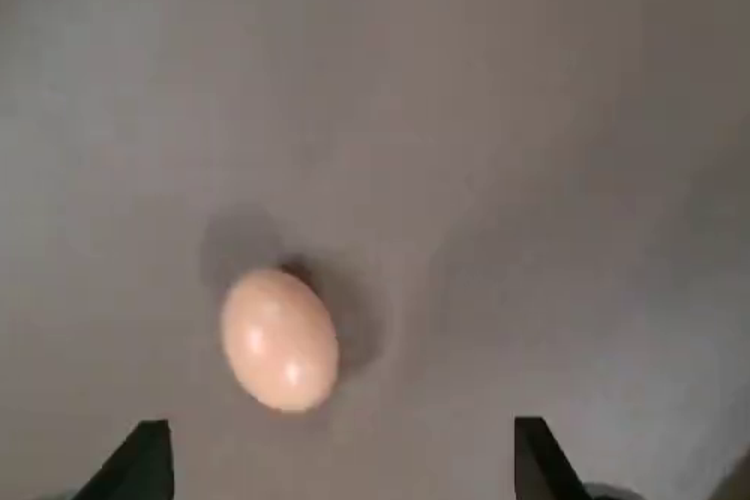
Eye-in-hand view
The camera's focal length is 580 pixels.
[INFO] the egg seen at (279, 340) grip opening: 2 inches
